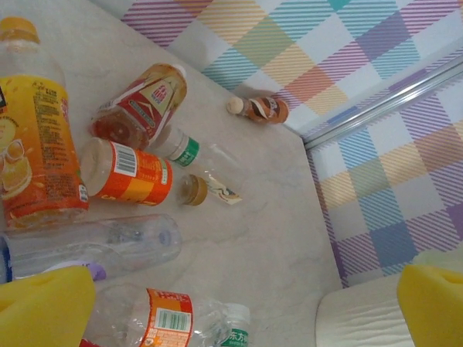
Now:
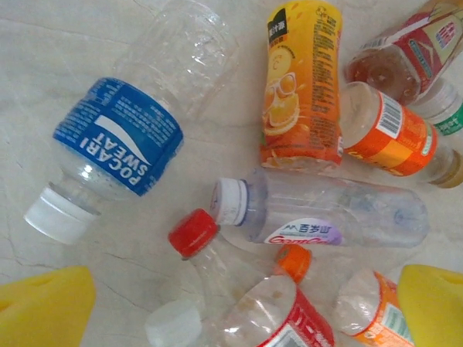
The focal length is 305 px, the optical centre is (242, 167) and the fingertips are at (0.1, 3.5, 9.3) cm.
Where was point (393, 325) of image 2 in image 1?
[165, 324]
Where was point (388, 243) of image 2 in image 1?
[157, 261]
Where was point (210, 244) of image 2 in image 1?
out of view
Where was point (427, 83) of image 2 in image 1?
[152, 130]
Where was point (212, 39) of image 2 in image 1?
out of view
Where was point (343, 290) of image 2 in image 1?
[117, 315]
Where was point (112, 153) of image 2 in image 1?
out of view
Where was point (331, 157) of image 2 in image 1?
[74, 204]
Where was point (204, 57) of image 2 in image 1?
out of view
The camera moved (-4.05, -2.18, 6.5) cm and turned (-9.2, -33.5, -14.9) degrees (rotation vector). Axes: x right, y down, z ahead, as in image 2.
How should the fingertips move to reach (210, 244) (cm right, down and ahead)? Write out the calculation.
Same point in image 1: out of view, so can't triangulate
Depth by eye ≈ 20.2 cm
Right of the camera = (x - centre x) × depth / focal length = (210 - 242) × 20.2 / 305 = -2.1 cm
Down from the camera = (y - centre y) × depth / focal length = (244 - 167) × 20.2 / 305 = 5.1 cm
From the fingertips = (right, down, depth) - fingertips = (-2.1, 5.1, 20.2) - (0.1, 3.5, 9.3) = (-2.2, 1.6, 10.9) cm
Between the fingers? no
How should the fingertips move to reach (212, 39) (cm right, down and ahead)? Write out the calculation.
Same point in image 1: out of view, so can't triangulate
Depth by eye ≈ 18.8 cm
Right of the camera = (x - centre x) × depth / focal length = (212 - 242) × 18.8 / 305 = -1.8 cm
Down from the camera = (y - centre y) × depth / focal length = (39 - 167) × 18.8 / 305 = -7.9 cm
From the fingertips = (right, down, depth) - fingertips = (-1.8, -7.9, 18.8) - (0.1, 3.5, 9.3) = (-1.9, -11.4, 9.5) cm
Between the fingers? no
